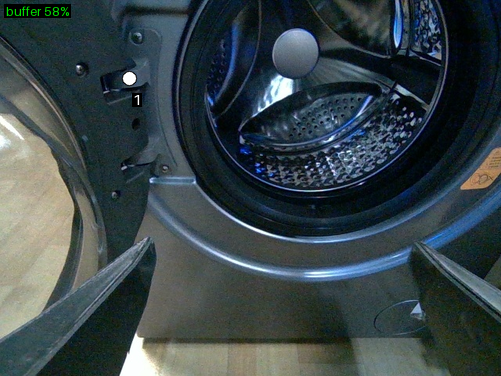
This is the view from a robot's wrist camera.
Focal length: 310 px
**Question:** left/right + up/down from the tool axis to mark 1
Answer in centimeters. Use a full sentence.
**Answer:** The in-plane displacement between the gripper axis and mark 1 amounts to 12.9 centimetres left and 1.1 centimetres up.

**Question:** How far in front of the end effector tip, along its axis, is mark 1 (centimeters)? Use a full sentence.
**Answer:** The remaining forward travel before the fingers are even with mark 1 is 24.3 centimetres.

